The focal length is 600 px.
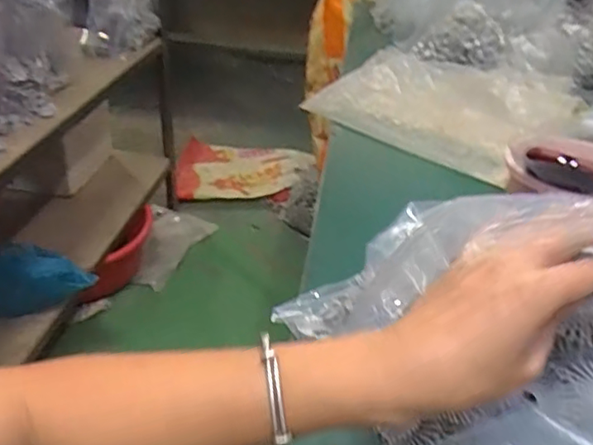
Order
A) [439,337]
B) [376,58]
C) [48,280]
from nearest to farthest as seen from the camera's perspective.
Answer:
[439,337] < [376,58] < [48,280]

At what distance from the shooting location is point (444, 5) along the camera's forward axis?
3.857 feet

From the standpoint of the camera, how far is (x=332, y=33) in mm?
1676

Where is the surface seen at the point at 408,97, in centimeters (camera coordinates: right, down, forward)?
(17.8, -19.9, 96.5)

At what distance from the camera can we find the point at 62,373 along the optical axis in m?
0.313

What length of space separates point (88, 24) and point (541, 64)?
41.30 inches

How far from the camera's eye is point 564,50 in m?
1.015

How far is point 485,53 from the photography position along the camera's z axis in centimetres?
108.8

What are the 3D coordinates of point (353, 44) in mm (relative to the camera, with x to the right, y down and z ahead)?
(127, -398, 1351)

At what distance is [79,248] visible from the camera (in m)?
1.498

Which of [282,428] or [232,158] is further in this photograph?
[232,158]

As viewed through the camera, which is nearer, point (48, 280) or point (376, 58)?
point (376, 58)

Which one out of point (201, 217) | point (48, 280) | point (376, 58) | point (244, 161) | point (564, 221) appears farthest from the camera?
point (244, 161)

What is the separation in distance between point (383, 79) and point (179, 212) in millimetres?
1030

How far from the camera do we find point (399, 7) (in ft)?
4.217

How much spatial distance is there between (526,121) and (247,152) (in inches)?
52.77

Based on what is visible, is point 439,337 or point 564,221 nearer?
point 439,337

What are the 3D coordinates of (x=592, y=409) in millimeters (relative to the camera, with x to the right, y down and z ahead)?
(166, 105, 345)

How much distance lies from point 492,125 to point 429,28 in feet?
1.134

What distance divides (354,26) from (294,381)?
1141mm

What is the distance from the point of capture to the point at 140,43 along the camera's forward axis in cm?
136.6

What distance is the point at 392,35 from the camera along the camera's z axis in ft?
3.984

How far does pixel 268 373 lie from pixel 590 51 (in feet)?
3.272
